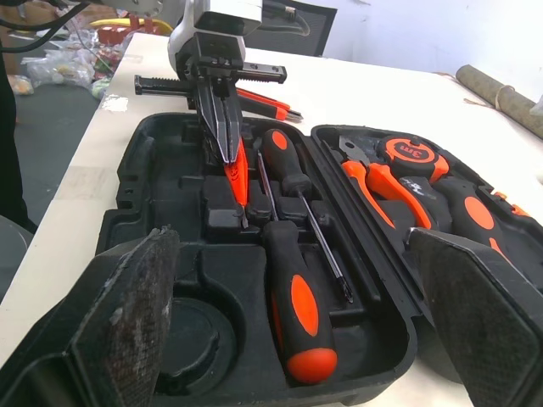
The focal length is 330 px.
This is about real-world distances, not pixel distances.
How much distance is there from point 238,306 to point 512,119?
0.680m

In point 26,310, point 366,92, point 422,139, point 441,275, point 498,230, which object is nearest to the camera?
point 441,275

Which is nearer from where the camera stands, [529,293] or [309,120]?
[529,293]

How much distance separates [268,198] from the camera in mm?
235

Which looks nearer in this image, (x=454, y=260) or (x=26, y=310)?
(x=454, y=260)

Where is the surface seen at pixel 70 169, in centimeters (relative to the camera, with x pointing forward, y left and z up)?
(26.9, 16.2, 2.5)

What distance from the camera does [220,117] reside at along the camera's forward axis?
0.838 feet

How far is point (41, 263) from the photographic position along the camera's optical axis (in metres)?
0.194

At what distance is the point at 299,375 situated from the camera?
0.472 ft

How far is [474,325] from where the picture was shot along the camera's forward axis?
0.224 ft

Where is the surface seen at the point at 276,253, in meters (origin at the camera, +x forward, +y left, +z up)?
(0.190, -0.003, -0.030)

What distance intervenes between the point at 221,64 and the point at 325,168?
0.115m

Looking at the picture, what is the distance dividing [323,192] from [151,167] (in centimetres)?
13.1

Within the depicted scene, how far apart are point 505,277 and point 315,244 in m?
0.154

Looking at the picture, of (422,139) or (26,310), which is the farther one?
(422,139)

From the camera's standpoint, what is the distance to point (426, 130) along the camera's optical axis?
49.1 centimetres

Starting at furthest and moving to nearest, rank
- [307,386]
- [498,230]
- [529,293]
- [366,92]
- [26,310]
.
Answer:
[366,92], [498,230], [26,310], [307,386], [529,293]

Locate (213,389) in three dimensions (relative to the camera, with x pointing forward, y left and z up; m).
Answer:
(0.128, 0.022, -0.073)

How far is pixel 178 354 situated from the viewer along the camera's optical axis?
14.4 cm

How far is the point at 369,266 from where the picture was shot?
0.634 feet

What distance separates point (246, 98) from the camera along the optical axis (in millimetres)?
421

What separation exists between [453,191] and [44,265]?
0.980 ft

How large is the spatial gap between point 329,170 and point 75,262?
0.190 m
